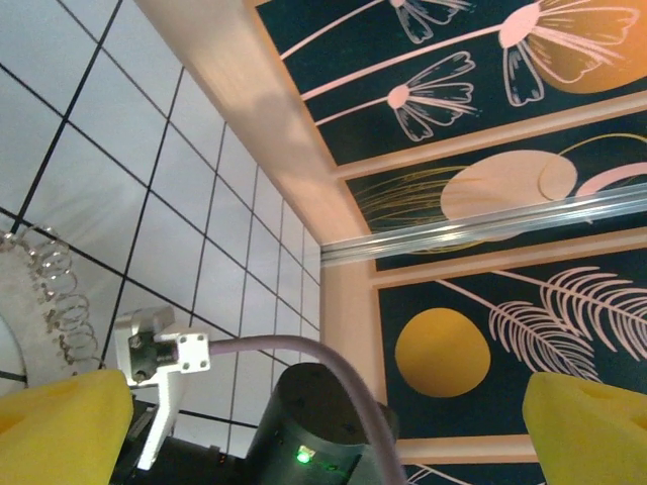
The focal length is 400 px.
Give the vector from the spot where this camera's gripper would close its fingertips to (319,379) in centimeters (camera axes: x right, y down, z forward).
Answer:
(-0.2, 4.1, 12.9)

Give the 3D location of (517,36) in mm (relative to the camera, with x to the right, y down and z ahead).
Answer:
(251, -267, 508)

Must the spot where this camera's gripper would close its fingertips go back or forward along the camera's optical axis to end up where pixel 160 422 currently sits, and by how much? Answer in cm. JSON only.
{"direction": "forward", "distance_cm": 11.3}

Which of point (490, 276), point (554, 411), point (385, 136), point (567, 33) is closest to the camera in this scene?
point (554, 411)

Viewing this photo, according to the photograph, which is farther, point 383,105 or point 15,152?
point 383,105

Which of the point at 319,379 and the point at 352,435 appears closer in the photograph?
the point at 352,435

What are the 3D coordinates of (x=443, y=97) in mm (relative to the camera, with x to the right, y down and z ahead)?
(181, -219, 591)

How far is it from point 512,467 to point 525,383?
0.141 meters

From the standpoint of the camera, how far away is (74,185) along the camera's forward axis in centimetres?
32.6

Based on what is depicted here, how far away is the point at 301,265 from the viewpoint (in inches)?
30.77

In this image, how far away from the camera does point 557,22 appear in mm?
492

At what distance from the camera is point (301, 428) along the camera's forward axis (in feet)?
0.602

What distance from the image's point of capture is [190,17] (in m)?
0.482

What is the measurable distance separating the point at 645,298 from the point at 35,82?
92.2 cm

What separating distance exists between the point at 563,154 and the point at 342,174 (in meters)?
0.389

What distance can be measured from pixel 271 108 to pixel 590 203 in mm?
663

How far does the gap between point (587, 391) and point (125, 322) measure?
21.2 centimetres

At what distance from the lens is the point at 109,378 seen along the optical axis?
3.41 inches

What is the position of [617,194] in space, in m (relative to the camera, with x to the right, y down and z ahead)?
(0.585, -0.099, 0.783)

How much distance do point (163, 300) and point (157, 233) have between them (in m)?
0.069

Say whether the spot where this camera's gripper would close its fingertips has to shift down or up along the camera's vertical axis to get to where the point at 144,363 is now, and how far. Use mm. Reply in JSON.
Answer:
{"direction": "down", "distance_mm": 27}

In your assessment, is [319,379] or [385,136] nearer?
[319,379]

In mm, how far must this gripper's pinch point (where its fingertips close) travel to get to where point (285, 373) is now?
131

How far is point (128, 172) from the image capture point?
15.22 inches

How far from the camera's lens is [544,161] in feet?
2.333

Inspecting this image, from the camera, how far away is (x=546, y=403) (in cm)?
8.6

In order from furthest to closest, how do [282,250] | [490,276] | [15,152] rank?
[490,276] > [282,250] > [15,152]
